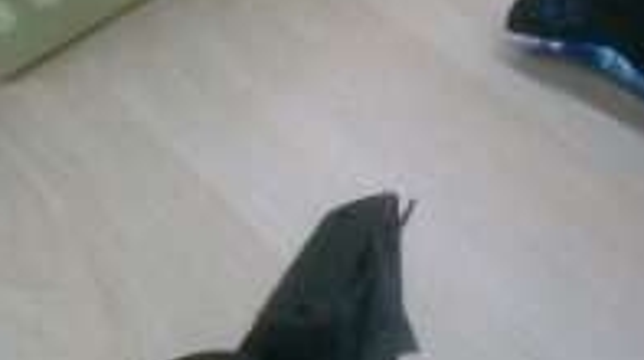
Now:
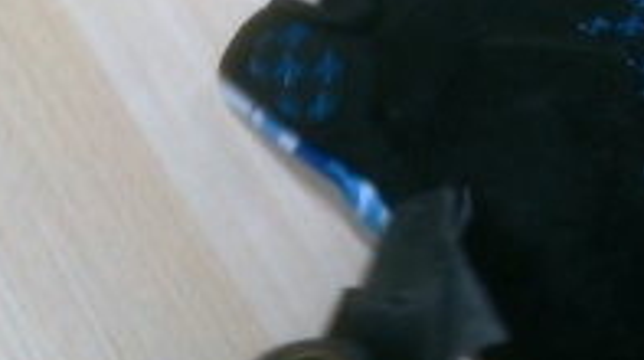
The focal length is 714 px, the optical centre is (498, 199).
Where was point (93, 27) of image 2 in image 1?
[428, 35]
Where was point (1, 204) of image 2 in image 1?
[410, 116]
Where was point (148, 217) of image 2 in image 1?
[489, 110]
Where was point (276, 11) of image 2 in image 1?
[527, 10]
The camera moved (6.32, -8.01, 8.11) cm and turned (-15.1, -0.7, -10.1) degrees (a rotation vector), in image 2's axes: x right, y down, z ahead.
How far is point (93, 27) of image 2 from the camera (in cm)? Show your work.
In image 1: (428, 35)
Lens distortion: small
With the camera's turn undone = (428, 35) rotated by (15.1, 0.7, 10.1) degrees = (481, -190)
Shift in x = 481 - 93 = 388 px
Pixels from centre = 481 - 498 = -17 px
Depth = (focal length × move right - pixels from centre × move ahead) / shift = (714 × 6.32 - (-17) × 8.11) / 388 = (4512.48 - (-137.87)) / 388 = 4650.35 / 388 = 12.0 cm
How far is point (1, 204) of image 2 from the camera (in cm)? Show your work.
In image 1: (410, 116)
Lens distortion: small
With the camera's turn undone = (410, 116) rotated by (15.1, 0.7, 10.1) degrees = (447, -99)
Shift in x = 447 - 1 = 446 px
Pixels from centre = 447 - 498 = -51 px
Depth = (focal length × move right - pixels from centre × move ahead) / shift = (714 × 6.32 - (-51) × 8.11) / 446 = (4512.48 - (-413.61)) / 446 = 4926.09 / 446 = 11.0 cm
